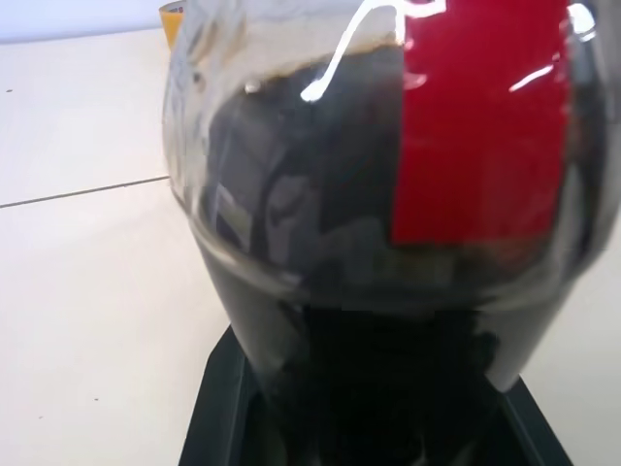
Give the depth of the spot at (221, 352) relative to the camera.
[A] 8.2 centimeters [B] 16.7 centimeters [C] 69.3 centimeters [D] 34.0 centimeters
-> A
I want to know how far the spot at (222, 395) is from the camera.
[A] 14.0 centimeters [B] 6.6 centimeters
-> B
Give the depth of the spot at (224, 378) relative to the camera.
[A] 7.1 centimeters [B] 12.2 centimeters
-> A
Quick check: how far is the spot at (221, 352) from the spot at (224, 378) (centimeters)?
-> 1.2 centimeters
